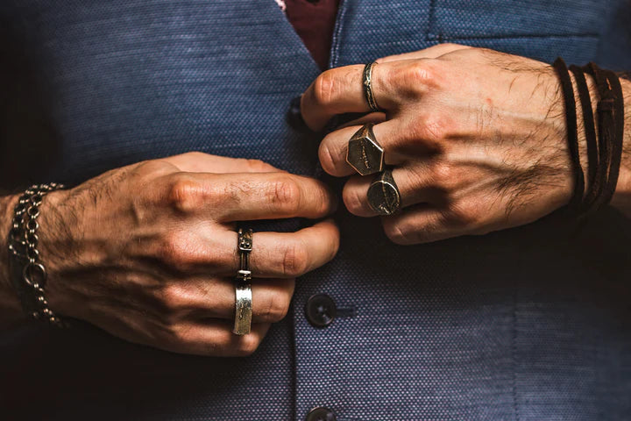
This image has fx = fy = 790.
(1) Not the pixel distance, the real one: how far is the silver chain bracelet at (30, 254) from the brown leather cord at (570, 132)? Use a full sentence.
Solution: The vector from the silver chain bracelet at (30, 254) to the brown leather cord at (570, 132) has a length of 25.2 centimetres.
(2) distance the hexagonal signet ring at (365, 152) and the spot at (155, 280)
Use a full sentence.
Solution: The Euclidean distance from the hexagonal signet ring at (365, 152) to the spot at (155, 280) measures 10.7 centimetres.
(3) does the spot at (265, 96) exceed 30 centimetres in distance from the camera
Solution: Yes.
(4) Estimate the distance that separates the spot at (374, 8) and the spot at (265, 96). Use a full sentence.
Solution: The direct distance between the spot at (374, 8) and the spot at (265, 96) works out to 6.4 centimetres.
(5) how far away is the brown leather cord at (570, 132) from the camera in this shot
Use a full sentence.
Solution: The range from the camera to the brown leather cord at (570, 132) is 34.4 centimetres.
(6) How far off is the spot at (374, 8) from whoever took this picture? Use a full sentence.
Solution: In this image, the depth of the spot at (374, 8) is roughly 36.2 centimetres.
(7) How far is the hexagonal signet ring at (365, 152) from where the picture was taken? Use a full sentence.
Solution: The depth of the hexagonal signet ring at (365, 152) is 32.9 centimetres.
